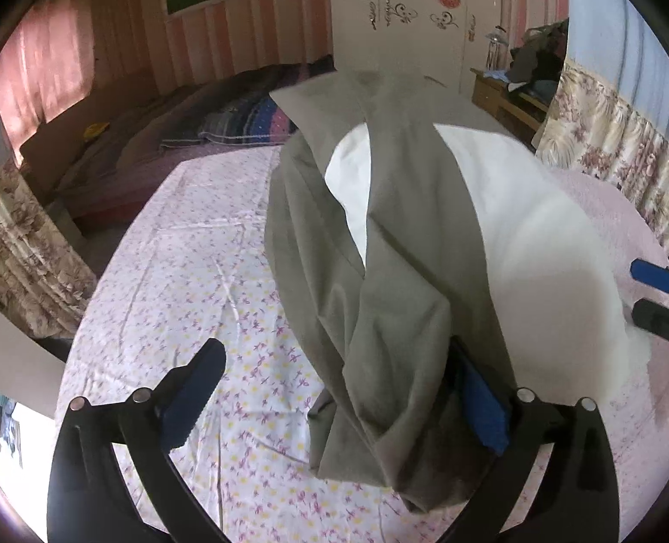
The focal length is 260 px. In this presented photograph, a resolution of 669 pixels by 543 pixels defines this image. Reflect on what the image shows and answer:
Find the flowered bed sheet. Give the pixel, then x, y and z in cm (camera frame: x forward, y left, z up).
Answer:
[194, 292], at (21.3, 12.4, -1.9)

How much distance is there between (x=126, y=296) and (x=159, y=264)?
0.051 metres

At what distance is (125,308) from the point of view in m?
0.204

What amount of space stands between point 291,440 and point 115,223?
1.950m

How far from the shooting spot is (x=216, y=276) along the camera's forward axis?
0.734 feet

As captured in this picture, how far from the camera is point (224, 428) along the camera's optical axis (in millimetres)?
144

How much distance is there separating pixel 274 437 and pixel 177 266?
0.186 metres

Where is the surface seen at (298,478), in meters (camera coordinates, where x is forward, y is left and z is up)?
(0.126, 0.022, -0.127)

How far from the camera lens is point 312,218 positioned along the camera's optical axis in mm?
176

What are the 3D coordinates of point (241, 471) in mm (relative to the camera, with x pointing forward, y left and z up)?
(126, 58, -128)

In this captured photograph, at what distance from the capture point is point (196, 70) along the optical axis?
2.090m

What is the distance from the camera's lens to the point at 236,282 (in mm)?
219

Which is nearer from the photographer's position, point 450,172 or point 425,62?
point 450,172

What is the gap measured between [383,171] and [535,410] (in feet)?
0.430

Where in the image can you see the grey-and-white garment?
(400,258)

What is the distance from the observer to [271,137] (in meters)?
1.022

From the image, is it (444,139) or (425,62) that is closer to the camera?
(444,139)

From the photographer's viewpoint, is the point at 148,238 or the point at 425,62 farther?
the point at 425,62

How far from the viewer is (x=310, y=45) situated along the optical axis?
2.038m
